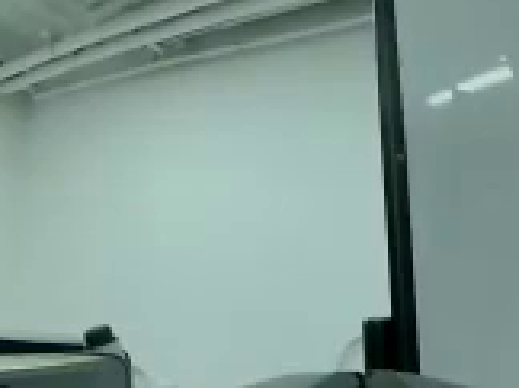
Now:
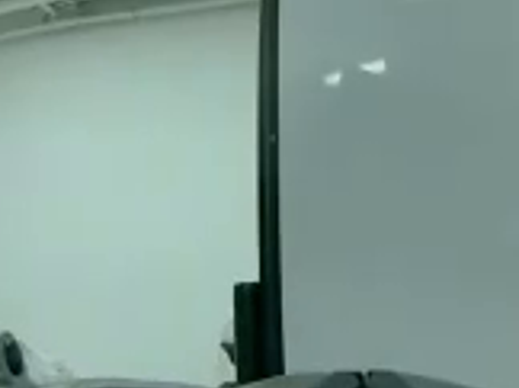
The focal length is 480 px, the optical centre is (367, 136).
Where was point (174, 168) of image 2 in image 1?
[287, 194]
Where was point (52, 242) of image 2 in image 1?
[171, 269]
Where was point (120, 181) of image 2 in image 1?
[234, 209]
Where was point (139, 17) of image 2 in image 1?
[244, 50]
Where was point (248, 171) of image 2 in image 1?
[360, 194]
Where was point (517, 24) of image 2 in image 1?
out of view
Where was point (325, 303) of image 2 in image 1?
[465, 339]
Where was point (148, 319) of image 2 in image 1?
[266, 343]
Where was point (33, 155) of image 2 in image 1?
[151, 187]
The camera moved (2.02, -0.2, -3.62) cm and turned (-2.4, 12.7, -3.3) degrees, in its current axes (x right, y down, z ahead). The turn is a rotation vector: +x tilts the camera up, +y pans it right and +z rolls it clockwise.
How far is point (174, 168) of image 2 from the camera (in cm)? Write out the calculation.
In image 1: (287, 194)
Lens distortion: too large to triangulate
Depth by eye ≈ 243.1 cm
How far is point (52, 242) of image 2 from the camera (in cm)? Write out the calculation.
In image 1: (171, 269)
Lens distortion: too large to triangulate
Depth by eye ≈ 242.1 cm
